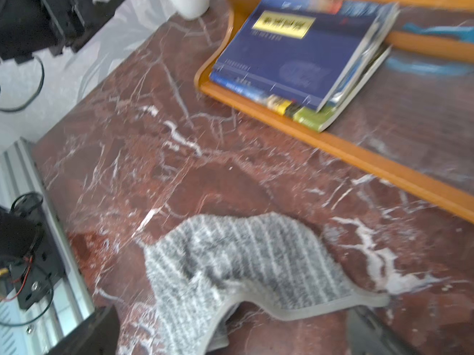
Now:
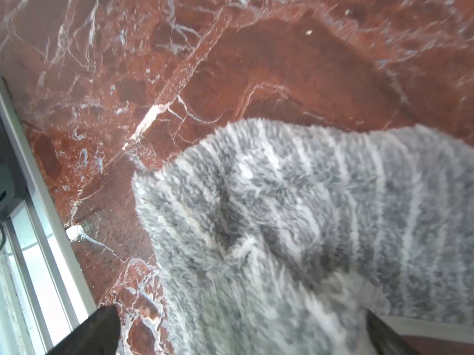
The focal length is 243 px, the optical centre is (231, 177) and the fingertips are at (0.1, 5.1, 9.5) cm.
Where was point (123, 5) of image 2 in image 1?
[134, 155]
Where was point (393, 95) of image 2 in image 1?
[267, 196]
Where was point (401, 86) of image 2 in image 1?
[270, 192]
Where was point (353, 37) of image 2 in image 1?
[250, 170]
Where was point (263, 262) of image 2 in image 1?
[204, 281]
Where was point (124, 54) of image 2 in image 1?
[135, 182]
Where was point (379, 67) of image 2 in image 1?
[261, 183]
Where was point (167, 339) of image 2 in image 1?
[157, 349]
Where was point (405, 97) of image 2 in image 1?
[272, 196]
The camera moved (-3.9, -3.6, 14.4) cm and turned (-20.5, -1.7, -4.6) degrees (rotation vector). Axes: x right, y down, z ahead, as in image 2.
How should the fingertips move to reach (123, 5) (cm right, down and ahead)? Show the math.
In image 1: (134, 155)
Lens distortion: small, but non-square pixels can throw off triangulation
Estimated depth: about 23.4 cm
Right of the camera: about -10.4 cm
Down from the camera: about -15.5 cm
Offset = (right, down, depth) - fingertips = (-10.4, -15.5, 23.4) - (0.1, 5.1, 9.5) = (-10.5, -20.6, 13.9) cm
If I closed now, would that point be between the fingertips? no
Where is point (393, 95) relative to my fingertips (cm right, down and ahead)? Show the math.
In image 1: (267, 196)
Lens distortion: small
Without the rotation = (267, 196) rotated by (20.5, 1.7, 4.6) degrees = (278, 110)
Shift in x = 278 - 393 = -115 px
Pixels from centre = 278 - 231 = 47 px
Depth = (focal length * move right - pixels from centre * move ahead) / shift = (243 * (-3.9) - 47 * 14.4) / (-115) = (-947.7 - 676.8) / (-115) = -1624.5 / (-115) = 14.1 cm
Right of the camera: about 9.4 cm
Down from the camera: about -4.5 cm
Offset = (right, down, depth) - fingertips = (9.4, -4.5, 14.1) - (0.1, 5.1, 9.5) = (9.3, -9.6, 4.6) cm
If I closed now, would that point be between the fingertips? no
